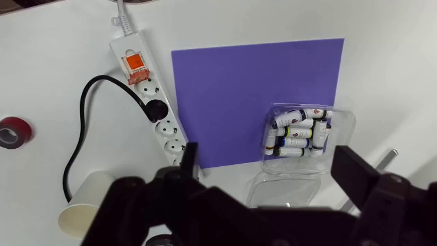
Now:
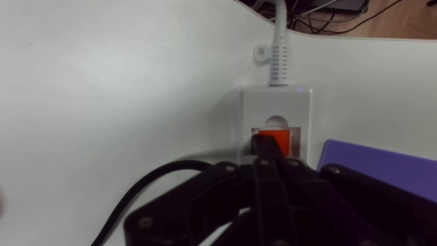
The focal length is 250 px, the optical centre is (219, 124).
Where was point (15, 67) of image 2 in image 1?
[4, 60]
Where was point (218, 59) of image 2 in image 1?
[99, 28]
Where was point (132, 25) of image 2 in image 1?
[50, 23]
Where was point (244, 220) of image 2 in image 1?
on the gripper
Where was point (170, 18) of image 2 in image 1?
[66, 15]
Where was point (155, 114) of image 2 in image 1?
[81, 63]
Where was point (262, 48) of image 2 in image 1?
[114, 19]
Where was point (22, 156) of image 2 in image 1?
[28, 101]
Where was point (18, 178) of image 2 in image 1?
[31, 112]
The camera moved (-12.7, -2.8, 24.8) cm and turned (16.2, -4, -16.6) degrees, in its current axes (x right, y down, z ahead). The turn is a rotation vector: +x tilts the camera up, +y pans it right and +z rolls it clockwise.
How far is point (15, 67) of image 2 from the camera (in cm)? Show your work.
Same point in image 1: (4, 60)
Lens distortion: small
Corrected for the turn = (4, 60) rotated by (-16.2, 4, 16.6) degrees = (58, 83)
Shift in x = 58 - 15 = 43 px
Pixels from centre = 58 - 219 = -161 px
Depth = (focal length · move right - pixels from centre · move ahead) / shift = (250 · (-12.7) - (-161) · 24.8) / 43 = (-3175 - (-3992.8)) / 43 = 817.8 / 43 = 19.0 cm
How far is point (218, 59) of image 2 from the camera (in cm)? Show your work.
Same point in image 1: (99, 28)
Lens distortion: small
Corrected for the turn = (99, 28) rotated by (-16.2, 4, 16.6) degrees = (147, 79)
Shift in x = 147 - 218 = -71 px
Pixels from centre = 147 - 219 = -72 px
Depth = (focal length · move right - pixels from centre · move ahead) / shift = (250 · (-12.7) - (-72) · 24.8) / (-71) = (-3175 - (-1785.6)) / (-71) = -1389.4 / (-71) = 19.6 cm
